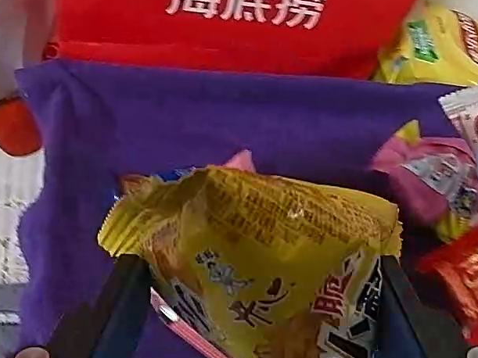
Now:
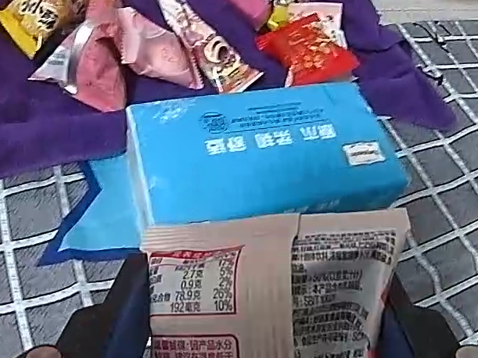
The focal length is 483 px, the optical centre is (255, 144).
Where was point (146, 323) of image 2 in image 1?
on the gripper
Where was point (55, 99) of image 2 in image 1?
[153, 332]
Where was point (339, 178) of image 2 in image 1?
out of view
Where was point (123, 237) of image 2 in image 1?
out of view
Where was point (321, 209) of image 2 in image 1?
out of view
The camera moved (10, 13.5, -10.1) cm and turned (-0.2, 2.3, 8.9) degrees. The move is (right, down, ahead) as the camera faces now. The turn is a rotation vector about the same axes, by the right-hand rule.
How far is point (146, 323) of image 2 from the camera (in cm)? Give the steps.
Same point in image 1: it moves with the camera, so can't triangulate
Depth by eye ≈ 10.1 cm
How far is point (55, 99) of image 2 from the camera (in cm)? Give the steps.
Same point in image 1: (153, 332)
Lens distortion: too large to triangulate
Depth by eye ≈ 32.9 cm
